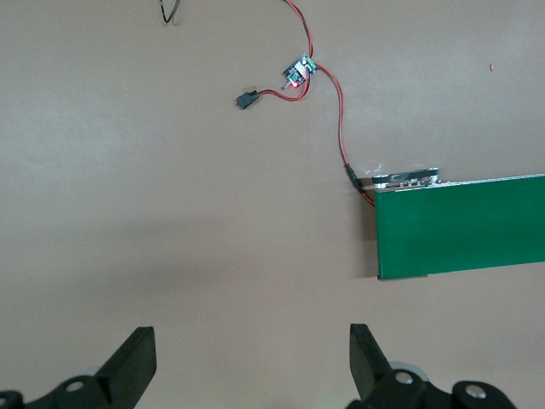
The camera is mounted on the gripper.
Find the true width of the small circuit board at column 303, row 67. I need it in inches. 1.3in
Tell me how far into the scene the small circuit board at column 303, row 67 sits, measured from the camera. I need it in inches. 21.8in
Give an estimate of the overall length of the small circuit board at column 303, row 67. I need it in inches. 2.3in
